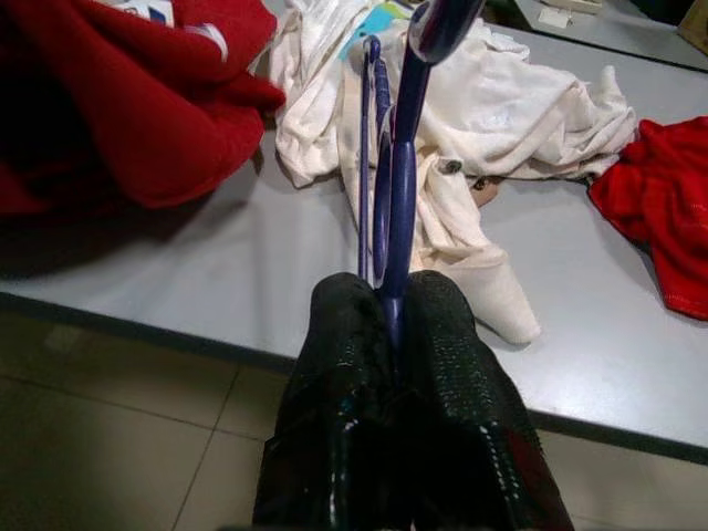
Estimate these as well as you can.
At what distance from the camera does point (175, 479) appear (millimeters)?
Approximately 856 millimeters.
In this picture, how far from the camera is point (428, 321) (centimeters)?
Depth: 7.4 centimeters.
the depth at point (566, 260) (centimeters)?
It's roughly 31.8 centimeters from the lens.
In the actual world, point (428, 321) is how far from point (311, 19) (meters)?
I get 0.422 meters.
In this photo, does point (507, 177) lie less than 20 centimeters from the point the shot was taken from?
No.
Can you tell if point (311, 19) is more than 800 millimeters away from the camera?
No.
